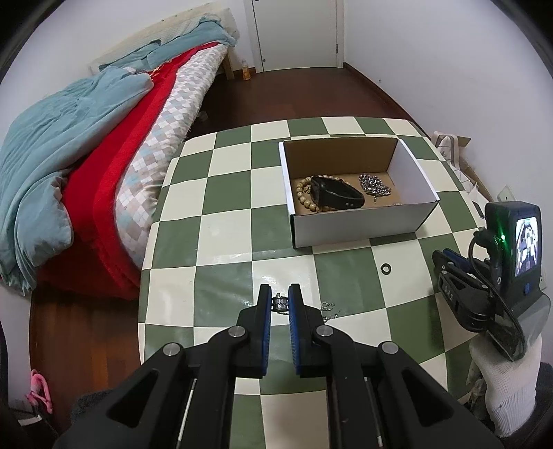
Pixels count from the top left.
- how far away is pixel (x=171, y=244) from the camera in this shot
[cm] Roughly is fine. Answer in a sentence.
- It's 29 cm away.
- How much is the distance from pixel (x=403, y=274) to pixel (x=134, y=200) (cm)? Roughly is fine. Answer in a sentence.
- They're about 46 cm apart.
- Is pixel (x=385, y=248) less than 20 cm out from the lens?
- No.
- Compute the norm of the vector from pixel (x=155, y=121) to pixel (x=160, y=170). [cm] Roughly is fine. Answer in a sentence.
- My estimate is 20 cm.
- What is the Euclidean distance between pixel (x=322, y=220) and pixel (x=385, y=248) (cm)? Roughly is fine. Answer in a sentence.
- The distance is about 11 cm.
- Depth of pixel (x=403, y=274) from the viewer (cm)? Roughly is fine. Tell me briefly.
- Looks like 23 cm.
